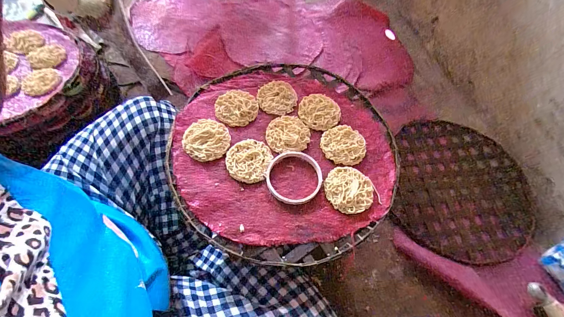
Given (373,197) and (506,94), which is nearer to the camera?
(373,197)

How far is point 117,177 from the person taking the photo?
1.507 feet

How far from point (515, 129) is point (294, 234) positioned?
28.87 inches

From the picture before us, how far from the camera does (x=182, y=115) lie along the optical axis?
1.558ft

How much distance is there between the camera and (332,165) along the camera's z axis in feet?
1.51

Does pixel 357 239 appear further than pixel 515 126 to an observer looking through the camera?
No

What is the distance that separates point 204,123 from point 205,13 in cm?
65.3

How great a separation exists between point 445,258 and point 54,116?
90.5 centimetres

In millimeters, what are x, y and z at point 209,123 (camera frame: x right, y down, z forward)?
(-123, -60, 467)

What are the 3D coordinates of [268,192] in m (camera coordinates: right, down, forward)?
(-0.022, 0.053, 0.424)

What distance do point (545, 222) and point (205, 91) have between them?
2.771 ft

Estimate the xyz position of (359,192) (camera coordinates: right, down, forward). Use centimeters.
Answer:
(11.9, 5.3, 42.1)

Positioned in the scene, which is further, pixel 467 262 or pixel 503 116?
pixel 503 116

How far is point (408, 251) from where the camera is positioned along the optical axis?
0.60m

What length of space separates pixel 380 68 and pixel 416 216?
19.68 inches

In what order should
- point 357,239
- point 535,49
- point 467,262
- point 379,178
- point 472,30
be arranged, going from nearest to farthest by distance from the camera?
1. point 357,239
2. point 379,178
3. point 467,262
4. point 535,49
5. point 472,30

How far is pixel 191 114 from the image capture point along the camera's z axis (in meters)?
0.48

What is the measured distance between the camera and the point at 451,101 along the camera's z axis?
2.896ft

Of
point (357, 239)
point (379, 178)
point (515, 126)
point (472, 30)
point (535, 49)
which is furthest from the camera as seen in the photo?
point (472, 30)

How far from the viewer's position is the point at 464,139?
2.545 ft

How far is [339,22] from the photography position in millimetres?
911

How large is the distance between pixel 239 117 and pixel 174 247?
0.845ft

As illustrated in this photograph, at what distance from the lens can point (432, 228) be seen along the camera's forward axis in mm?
632
